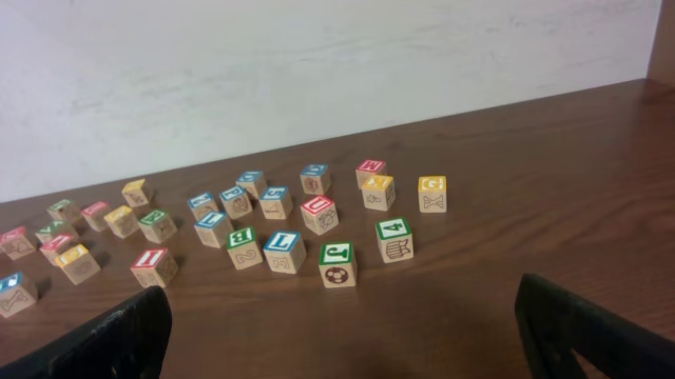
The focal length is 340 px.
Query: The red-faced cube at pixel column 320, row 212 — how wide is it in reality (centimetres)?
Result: Approx. 4.1 cm.
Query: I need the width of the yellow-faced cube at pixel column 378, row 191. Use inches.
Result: Approx. 1.5 in.
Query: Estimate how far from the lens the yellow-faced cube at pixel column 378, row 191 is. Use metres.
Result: Approx. 0.398 m.
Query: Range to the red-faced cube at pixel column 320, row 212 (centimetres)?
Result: Approx. 38.3 cm.
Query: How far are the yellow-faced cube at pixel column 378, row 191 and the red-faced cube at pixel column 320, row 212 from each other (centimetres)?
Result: Approx. 7.2 cm.
